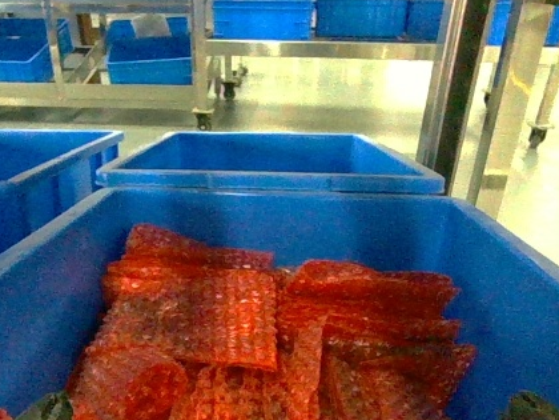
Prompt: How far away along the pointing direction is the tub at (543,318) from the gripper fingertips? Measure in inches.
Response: 7.6 in

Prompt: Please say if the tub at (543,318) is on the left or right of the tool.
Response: right

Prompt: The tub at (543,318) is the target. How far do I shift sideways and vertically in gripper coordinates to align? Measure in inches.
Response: right 6.9 in and down 4.2 in

